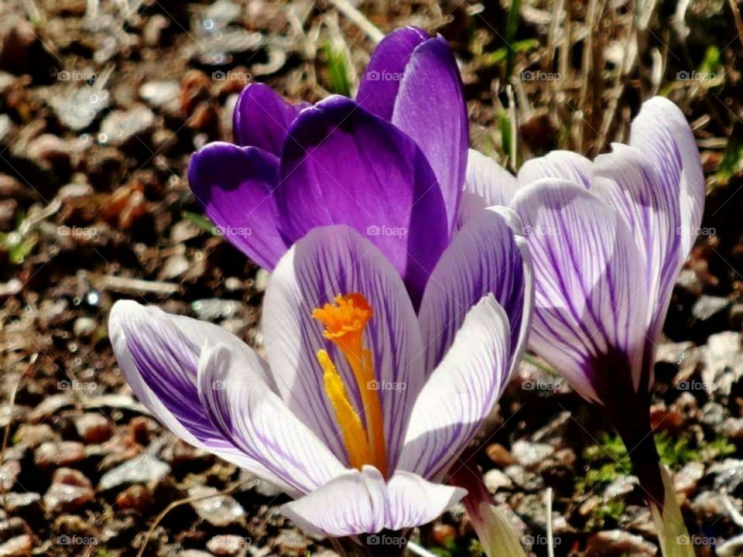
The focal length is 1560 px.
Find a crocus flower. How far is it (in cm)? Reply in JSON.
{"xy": [348, 162], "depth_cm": 23.1}
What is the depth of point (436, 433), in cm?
22.8
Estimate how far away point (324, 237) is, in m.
0.239
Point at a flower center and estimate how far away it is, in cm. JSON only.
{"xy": [361, 367], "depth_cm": 24.1}
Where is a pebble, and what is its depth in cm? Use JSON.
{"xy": [135, 473], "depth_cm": 33.1}
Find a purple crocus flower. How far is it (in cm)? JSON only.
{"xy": [344, 375], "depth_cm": 25.2}
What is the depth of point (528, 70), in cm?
40.3
